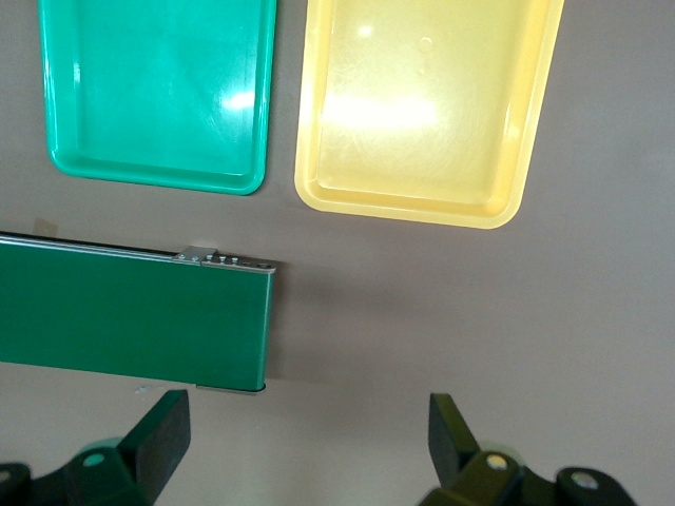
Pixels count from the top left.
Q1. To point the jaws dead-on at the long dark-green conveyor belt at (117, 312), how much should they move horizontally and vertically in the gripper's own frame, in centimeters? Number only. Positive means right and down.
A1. (-24.4, 4.2)

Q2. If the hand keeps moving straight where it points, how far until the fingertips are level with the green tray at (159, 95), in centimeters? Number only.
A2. 34.0

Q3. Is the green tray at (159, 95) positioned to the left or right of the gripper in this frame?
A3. left

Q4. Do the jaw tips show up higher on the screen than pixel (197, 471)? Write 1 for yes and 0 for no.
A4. 1

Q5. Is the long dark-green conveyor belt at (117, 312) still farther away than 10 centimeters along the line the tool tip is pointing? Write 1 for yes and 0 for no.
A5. 1

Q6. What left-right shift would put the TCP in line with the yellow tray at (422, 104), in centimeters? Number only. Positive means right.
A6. 11.0

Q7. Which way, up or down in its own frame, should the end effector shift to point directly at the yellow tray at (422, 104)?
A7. up

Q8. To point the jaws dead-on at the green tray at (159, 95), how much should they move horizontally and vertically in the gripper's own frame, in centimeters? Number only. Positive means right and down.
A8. (-19.8, -20.9)

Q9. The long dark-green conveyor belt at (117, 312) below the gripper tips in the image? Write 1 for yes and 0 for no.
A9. 0

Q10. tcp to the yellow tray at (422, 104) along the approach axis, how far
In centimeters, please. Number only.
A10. 33.4

